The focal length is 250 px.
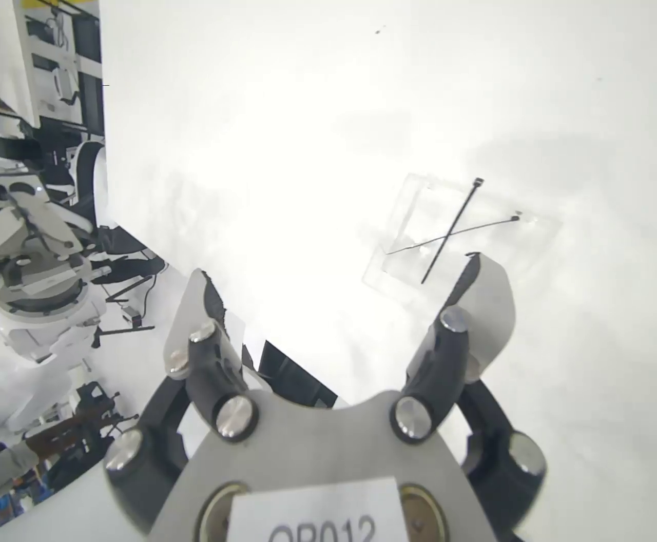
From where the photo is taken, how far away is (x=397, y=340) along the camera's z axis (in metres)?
0.233

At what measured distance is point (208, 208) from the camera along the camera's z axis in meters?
0.346

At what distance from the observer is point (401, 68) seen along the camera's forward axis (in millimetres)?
189

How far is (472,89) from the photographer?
17.0 centimetres

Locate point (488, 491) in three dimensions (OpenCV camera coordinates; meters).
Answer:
(0.039, 0.058, 0.057)

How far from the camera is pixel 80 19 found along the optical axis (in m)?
1.469

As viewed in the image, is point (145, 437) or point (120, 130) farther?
point (120, 130)

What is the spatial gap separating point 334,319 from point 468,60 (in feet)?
0.827

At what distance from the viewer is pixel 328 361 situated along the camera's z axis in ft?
0.918

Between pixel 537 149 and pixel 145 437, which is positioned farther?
pixel 537 149

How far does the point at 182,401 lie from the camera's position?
75 millimetres

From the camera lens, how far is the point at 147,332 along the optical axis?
2329 millimetres

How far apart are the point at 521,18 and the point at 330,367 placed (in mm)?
340

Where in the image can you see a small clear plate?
[533,240]

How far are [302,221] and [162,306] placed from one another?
2379 millimetres

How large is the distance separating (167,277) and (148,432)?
227.1 cm

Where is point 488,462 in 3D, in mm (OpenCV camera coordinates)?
(43, 57, 63)

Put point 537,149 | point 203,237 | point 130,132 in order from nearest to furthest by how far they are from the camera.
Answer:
1. point 537,149
2. point 203,237
3. point 130,132
